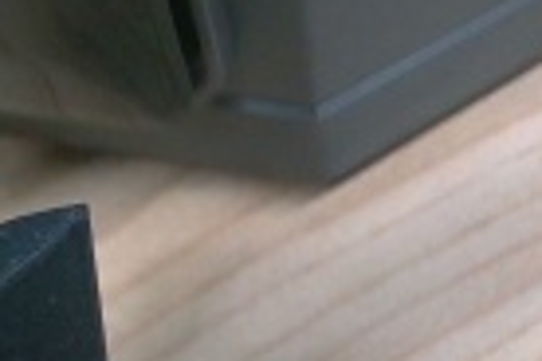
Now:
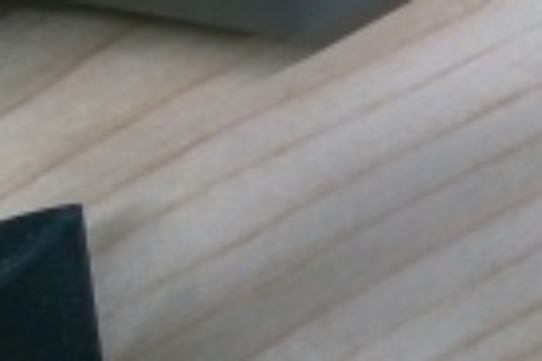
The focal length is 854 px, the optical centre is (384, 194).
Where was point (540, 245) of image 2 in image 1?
[508, 337]
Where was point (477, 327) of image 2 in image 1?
out of view
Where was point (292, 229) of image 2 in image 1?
[321, 329]
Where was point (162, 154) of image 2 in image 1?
[219, 272]
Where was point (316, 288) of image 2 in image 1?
out of view
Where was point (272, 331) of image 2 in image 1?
out of view
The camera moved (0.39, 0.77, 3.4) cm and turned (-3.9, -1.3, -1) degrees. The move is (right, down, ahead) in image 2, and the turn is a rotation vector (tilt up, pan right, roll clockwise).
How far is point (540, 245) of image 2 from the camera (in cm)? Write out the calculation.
In image 1: (508, 337)
Lens distortion: small
Corrected for the turn = (508, 337) rotated by (3.9, 1.3, 1) degrees = (525, 281)
Parallax in y = 281 - 245 = 36 px
Pixels from centre = 281 - 194 = 87 px
Depth = (focal length × move down - pixels from centre × move ahead) / parallax = (854 × 0.77 - 87 × 3.4) / 36 = (657.58 - 295.8) / 36 = 361.78 / 36 = 10.0 cm
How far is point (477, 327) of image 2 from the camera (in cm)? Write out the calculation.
In image 1: out of view, so can't triangulate
Estimated depth ≈ 9.7 cm
